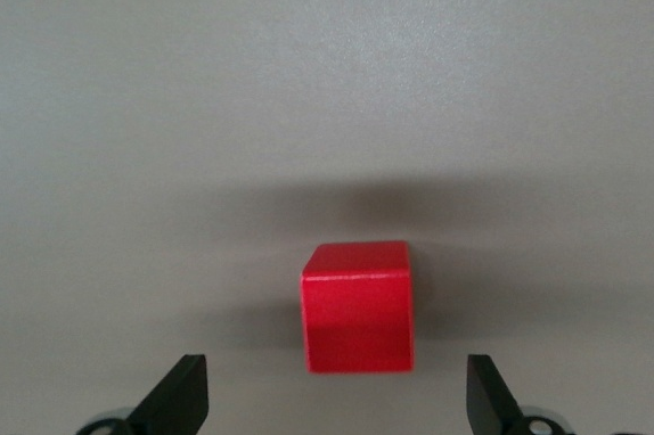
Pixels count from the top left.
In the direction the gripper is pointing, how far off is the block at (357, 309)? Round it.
Roughly 3 centimeters ahead of the tips.

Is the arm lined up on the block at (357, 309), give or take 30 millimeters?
Yes

